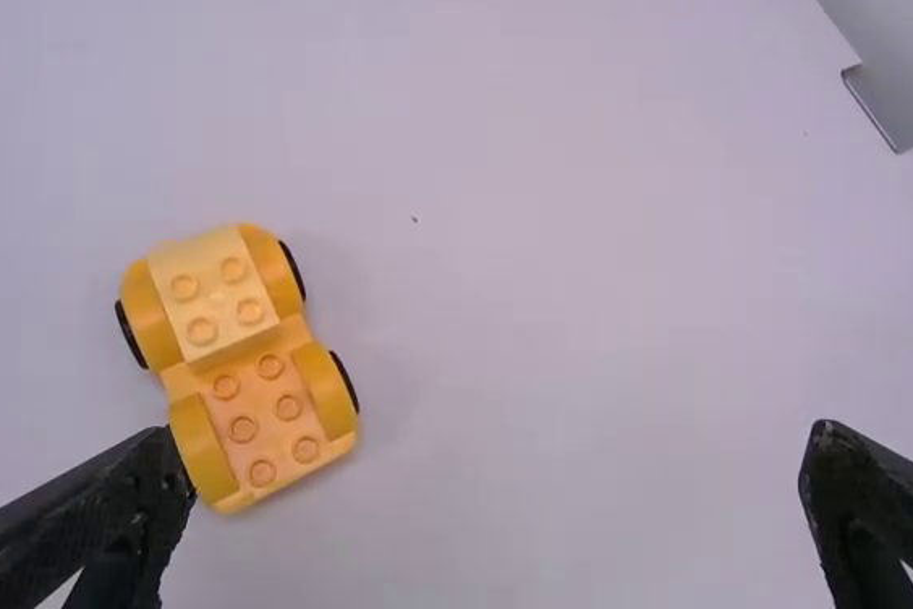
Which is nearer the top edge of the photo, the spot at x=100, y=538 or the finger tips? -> the finger tips
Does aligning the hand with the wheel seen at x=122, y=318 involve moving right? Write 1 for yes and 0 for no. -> 0
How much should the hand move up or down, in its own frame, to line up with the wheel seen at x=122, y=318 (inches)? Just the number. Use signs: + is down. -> 1.9
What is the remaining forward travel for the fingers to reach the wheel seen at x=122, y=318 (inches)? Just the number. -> 4.2
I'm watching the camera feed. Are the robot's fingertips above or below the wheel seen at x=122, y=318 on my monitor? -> below
